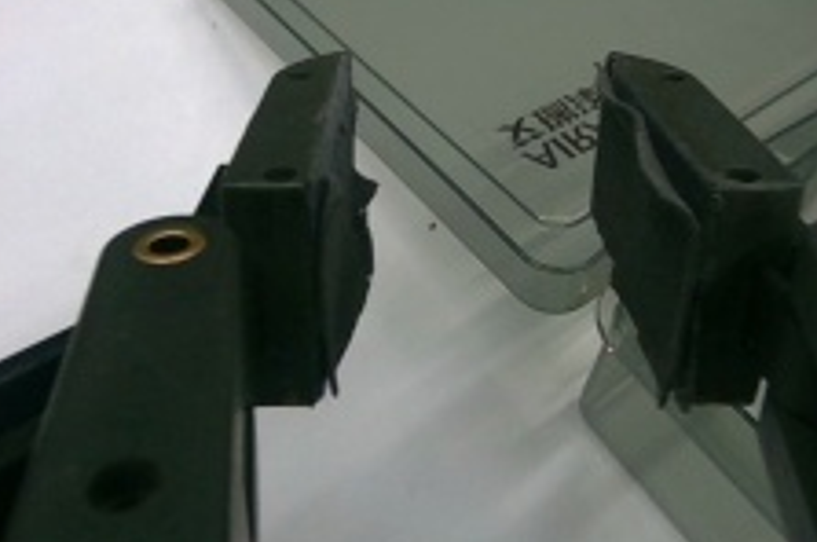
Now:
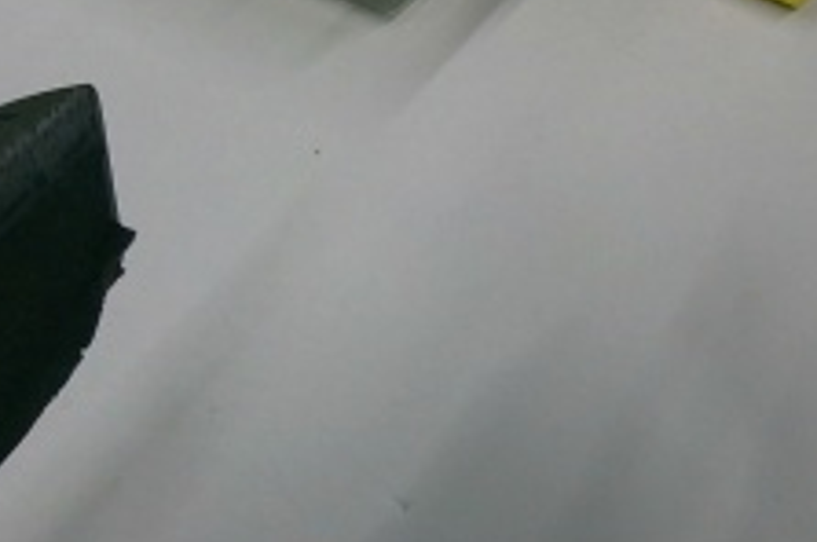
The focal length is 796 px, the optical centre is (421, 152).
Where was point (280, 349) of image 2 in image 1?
out of view
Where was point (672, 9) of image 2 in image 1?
out of view
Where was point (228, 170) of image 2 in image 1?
out of view
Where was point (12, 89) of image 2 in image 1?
out of view
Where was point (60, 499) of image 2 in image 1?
out of view
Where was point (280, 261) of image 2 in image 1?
out of view
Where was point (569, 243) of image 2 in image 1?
out of view
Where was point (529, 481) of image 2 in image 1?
out of view
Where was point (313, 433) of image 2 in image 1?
out of view
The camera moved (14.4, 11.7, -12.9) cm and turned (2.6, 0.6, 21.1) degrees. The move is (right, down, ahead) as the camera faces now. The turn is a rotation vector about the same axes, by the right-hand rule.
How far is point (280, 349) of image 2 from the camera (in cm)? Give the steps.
In image 1: out of view, so can't triangulate
Estimated depth ≈ 14.7 cm
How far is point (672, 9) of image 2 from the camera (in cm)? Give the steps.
In image 1: out of view, so can't triangulate
Estimated depth ≈ 19.2 cm
